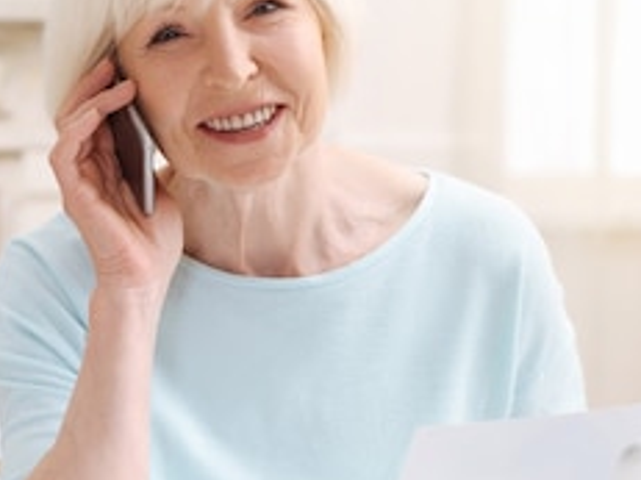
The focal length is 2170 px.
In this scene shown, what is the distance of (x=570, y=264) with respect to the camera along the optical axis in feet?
12.3

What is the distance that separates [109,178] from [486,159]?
1.97 meters

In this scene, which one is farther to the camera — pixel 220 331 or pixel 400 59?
pixel 400 59

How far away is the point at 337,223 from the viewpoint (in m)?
1.89

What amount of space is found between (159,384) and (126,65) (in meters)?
0.27

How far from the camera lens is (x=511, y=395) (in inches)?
73.5

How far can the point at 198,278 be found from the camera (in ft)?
5.94

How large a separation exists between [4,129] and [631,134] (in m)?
1.25

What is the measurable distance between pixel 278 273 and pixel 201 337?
0.30 feet

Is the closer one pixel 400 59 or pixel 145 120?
pixel 145 120

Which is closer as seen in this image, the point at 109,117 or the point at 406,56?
the point at 109,117

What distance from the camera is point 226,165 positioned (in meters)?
1.73

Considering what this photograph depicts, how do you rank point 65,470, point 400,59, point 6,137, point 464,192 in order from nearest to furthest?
point 65,470
point 464,192
point 6,137
point 400,59

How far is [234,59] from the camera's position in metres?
1.71

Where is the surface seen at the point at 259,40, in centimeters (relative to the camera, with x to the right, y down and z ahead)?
(-5, -16, 174)

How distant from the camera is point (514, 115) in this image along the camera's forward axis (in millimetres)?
3704

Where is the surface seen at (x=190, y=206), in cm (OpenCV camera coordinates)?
(-11, -3, 183)

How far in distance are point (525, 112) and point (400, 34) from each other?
250mm

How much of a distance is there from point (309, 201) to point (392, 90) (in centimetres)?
186

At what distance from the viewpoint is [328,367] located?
71.6 inches

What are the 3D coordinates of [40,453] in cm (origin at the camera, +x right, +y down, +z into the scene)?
(-22, 17, 167)

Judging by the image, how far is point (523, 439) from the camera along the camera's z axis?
122 centimetres

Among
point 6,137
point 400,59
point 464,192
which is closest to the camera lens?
point 464,192
